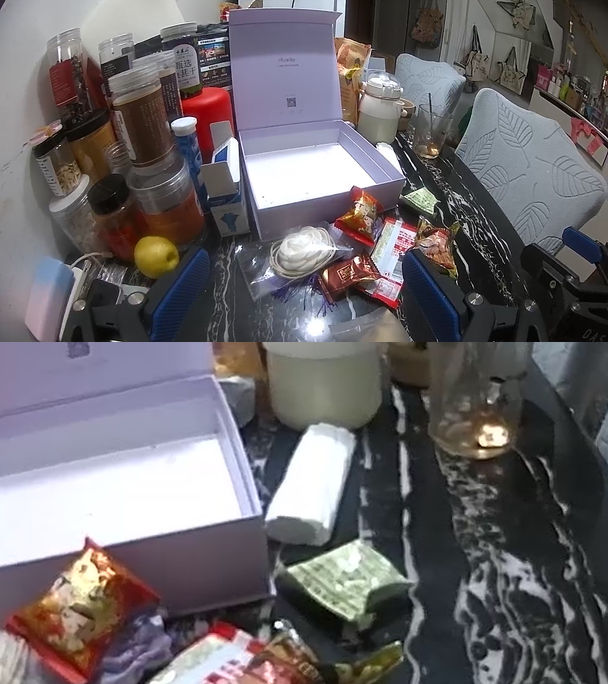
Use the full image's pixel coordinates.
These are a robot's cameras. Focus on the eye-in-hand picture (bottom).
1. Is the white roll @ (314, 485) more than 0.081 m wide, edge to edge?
No.
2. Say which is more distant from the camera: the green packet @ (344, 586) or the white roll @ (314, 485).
white roll
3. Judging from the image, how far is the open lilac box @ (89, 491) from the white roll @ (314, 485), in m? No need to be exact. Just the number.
0.18
